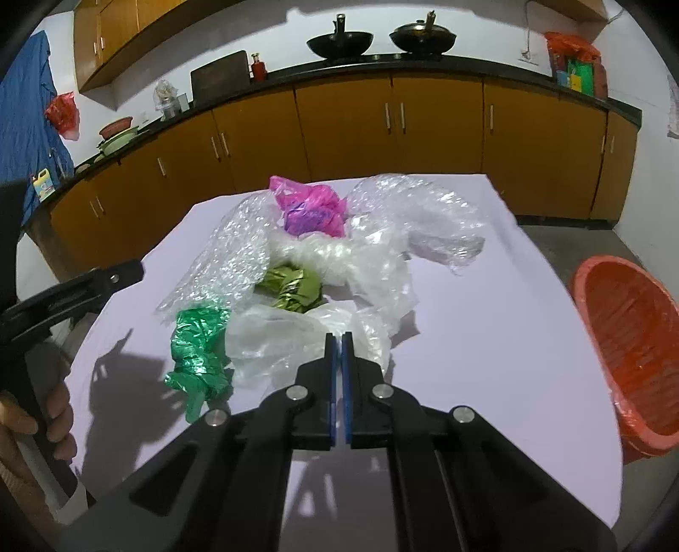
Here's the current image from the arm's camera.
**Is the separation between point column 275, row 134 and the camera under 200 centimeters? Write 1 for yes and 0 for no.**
1

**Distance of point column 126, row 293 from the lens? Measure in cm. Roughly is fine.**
29 centimeters

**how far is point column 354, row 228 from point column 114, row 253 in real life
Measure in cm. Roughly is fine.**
156 centimeters

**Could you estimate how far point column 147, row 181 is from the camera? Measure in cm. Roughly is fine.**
111 centimeters

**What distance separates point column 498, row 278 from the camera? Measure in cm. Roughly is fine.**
22 centimeters

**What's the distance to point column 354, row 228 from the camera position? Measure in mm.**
243 millimeters

